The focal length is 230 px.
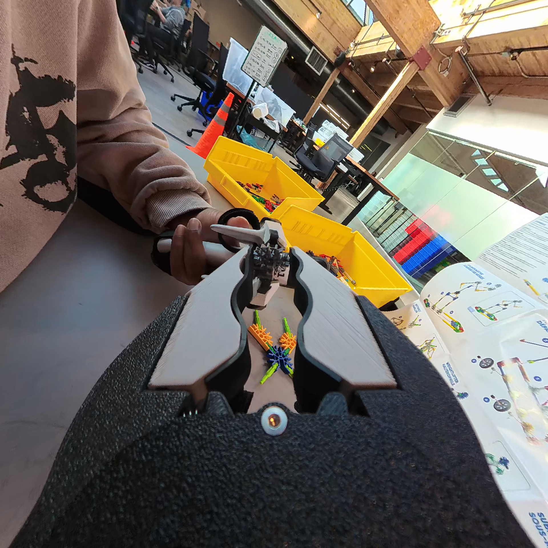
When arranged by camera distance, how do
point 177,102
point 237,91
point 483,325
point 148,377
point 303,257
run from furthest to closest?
point 177,102 → point 237,91 → point 483,325 → point 303,257 → point 148,377

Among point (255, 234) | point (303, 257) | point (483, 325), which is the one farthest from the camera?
point (483, 325)

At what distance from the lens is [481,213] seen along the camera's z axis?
3737mm

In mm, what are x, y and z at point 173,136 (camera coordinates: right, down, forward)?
(-1141, -1555, 2607)

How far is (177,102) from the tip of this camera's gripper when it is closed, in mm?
4627

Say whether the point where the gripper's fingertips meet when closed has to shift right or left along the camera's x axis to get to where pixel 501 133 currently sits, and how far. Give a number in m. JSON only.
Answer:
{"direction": "right", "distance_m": 3.826}

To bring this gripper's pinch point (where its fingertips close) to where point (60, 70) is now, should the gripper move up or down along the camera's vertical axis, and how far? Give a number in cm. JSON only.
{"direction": "up", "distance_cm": 15.8}

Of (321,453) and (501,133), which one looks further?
(501,133)

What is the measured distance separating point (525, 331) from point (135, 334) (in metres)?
0.509

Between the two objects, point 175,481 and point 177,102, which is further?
point 177,102

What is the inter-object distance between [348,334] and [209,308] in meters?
0.052

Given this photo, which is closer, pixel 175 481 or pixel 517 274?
pixel 175 481

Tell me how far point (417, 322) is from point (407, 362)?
515 millimetres

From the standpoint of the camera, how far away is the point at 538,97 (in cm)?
356.7

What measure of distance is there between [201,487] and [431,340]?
0.515 meters

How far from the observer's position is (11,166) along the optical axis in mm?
183

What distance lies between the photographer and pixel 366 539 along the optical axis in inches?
1.47

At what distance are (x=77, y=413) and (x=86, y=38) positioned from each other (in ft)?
1.072

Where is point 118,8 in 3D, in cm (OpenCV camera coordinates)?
(-199.4, -339.9, 294.0)

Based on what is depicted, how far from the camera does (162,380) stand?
2.52 inches

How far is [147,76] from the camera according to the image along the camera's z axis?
3665 millimetres

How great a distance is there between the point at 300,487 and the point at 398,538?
0.054 ft

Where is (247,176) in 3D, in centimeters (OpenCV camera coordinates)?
(-7.8, -28.7, 67.9)

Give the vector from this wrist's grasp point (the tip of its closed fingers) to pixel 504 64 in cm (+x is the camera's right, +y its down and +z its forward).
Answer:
(391.6, -353.8, 374.9)

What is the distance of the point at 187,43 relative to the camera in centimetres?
405.6

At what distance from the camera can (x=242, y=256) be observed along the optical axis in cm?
12.2

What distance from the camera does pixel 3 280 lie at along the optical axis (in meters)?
0.182
